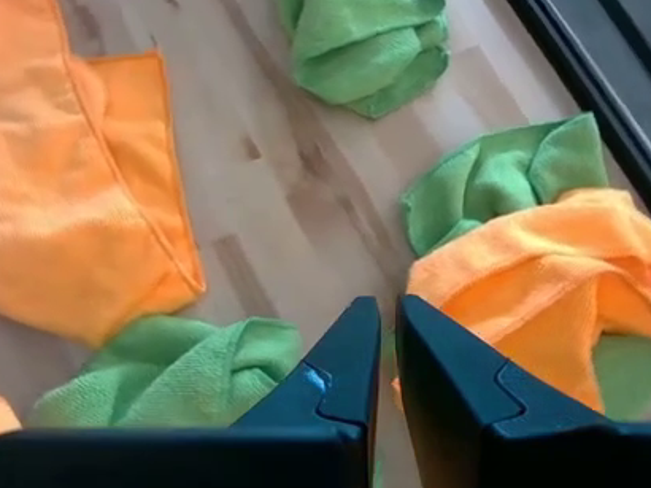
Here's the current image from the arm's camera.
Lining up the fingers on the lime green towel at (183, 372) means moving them 10.7 centimeters left and 12.5 centimeters down.
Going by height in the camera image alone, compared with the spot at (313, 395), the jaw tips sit higher.
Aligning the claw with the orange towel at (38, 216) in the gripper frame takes 20.8 centimeters left and 4.8 centimeters down.
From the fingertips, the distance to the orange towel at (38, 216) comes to 30.2 centimeters.
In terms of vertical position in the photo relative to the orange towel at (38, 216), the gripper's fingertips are further down.
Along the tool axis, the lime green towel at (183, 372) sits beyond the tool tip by 15.8 centimeters.
